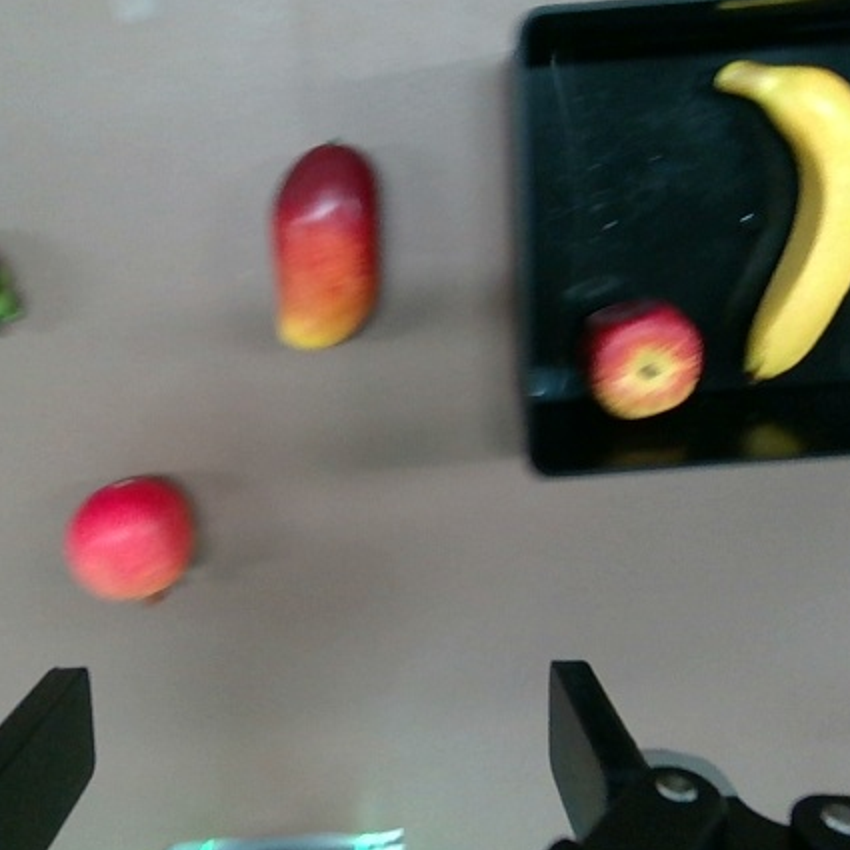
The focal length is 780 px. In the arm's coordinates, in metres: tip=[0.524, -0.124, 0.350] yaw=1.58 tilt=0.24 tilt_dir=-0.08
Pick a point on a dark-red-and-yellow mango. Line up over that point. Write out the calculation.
Dark-red-and-yellow mango: pixel (325, 271)
Where the gripper would land: (368, 318)
Offset right in the image ≈ -0.024 m
Offset up in the image ≈ 0.033 m
Image right, in the arm's axes = (cos(yaw), sin(yaw)) = (cos(1.58), sin(1.58)) = (-0.009, 1.000)
Image up, in the arm's axes = (-sin(yaw), cos(yaw)) = (-1.000, -0.009)
Move = offset right × image right + offset up × image up = -0.024 × (-0.009, 1.000) + 0.033 × (-1.000, -0.009) = (-0.033, -0.024) m
Target = tip + move = (0.524, -0.124) + (-0.033, -0.024) = (0.491, -0.148) m
Length of the move = √((-0.033)² + (-0.024)²) = 0.041 m
Lined up already (within 0.02 m)? 0.041 ≥ 0.02, so no
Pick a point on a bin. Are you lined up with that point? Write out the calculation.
Bin: pixel (565, 139)
Where the gripper would land: (368, 318)
Offset right in the image ≈ 0.120 m
Offset up in the image ≈ 0.102 m
Image right, in the arm's axes = (cos(yaw), sin(yaw)) = (cos(1.58), sin(1.58)) = (-0.009, 1.000)
Image up, in the arm's axes = (-sin(yaw), cos(yaw)) = (-1.000, -0.009)
Move = offset right × image right + offset up × image up = 0.120 × (-0.009, 1.000) + 0.102 × (-1.000, -0.009) = (-0.103, 0.119) m
Target = tip + move = (0.524, -0.124) + (-0.103, 0.119) = (0.421, -0.005) m
Length of the move = √((-0.103)² + 0.119²) = 0.157 m
Lined up (within 0.02 m)? 0.157 ≥ 0.02, so no
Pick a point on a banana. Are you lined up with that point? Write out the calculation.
Banana: pixel (819, 201)
Where the gripper would land: (368, 318)
Offset right in the image ≈ 0.268 m
Offset up in the image ≈ 0.067 m
Image right, in the arm's axes = (cos(yaw), sin(yaw)) = (cos(1.58), sin(1.58)) = (-0.009, 1.000)
Image up, in the arm's axes = (-sin(yaw), cos(yaw)) = (-1.000, -0.009)
Move = offset right × image right + offset up × image up = 0.268 × (-0.009, 1.000) + 0.067 × (-1.000, -0.009) = (-0.069, 0.267) m
Target = tip + move = (0.524, -0.124) + (-0.069, 0.267) = (0.455, 0.143) m
Length of the move = √((-0.069)² + 0.267²) = 0.276 m
Lined up (within 0.02 m)? 0.276 ≥ 0.02, so no
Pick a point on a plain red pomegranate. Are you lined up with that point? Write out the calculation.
Plain red pomegranate: pixel (129, 537)
Where the gripper would land: (368, 318)
Offset right in the image ≈ -0.153 m
Offset up in the image ≈ -0.133 m
Image right, in the arm's axes = (cos(yaw), sin(yaw)) = (cos(1.58), sin(1.58)) = (-0.009, 1.000)
Image up, in the arm's axes = (-sin(yaw), cos(yaw)) = (-1.000, -0.009)
Move = offset right × image right + offset up × image up = -0.153 × (-0.009, 1.000) + (-0.133) × (-1.000, -0.009) = (0.134, -0.152) m
Target = tip + move = (0.524, -0.124) + (0.134, -0.152) = (0.658, -0.276) m
Length of the move = √(0.134² + (-0.152)²) = 0.203 m
Lined up (within 0.02 m)? 0.203 ≥ 0.02, so no
